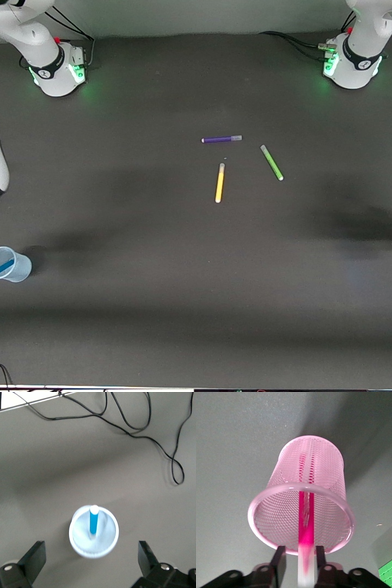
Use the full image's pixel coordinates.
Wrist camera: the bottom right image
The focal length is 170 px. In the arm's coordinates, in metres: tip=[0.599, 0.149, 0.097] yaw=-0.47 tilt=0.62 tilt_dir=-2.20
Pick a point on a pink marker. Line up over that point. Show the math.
Pink marker: at (305, 523)
Spot straight below the gripper: (301, 563)
Error right in the image: about 0.003 m
Error up in the image: about 0.042 m
Image right, in the arm's axes = (cos(yaw), sin(yaw)) = (cos(-0.47), sin(-0.47)) = (0.892, -0.453)
Image up, in the arm's axes = (-sin(yaw), cos(yaw)) = (0.453, 0.892)
Move = error right * image right + error up * image up = 0.003 * (0.892, -0.453) + 0.042 * (0.453, 0.892) = (0.022, 0.036) m
Target = tip + move = (0.599, 0.149) + (0.022, 0.036) = (0.621, 0.185) m
Distance to move = sqrt(0.022^2 + 0.036^2) = 0.042 m
Lined up before moving (within 0.02 m)? 0.042 >= 0.02, so no
